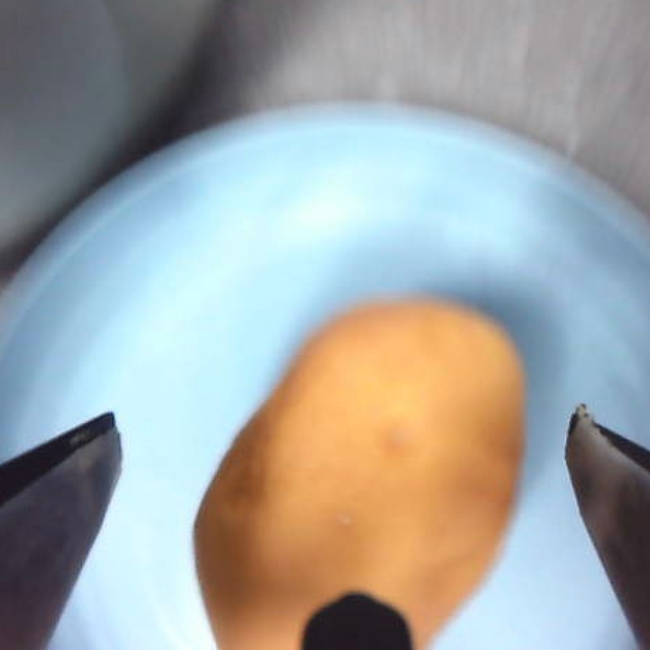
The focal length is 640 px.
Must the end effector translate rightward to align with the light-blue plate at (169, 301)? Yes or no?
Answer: No.
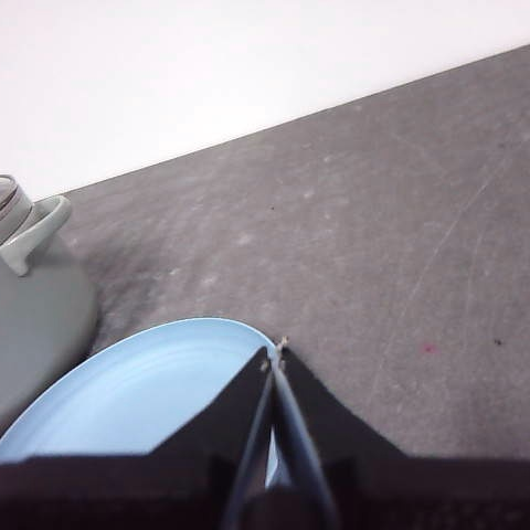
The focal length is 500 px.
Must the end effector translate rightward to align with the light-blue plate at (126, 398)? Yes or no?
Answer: No.
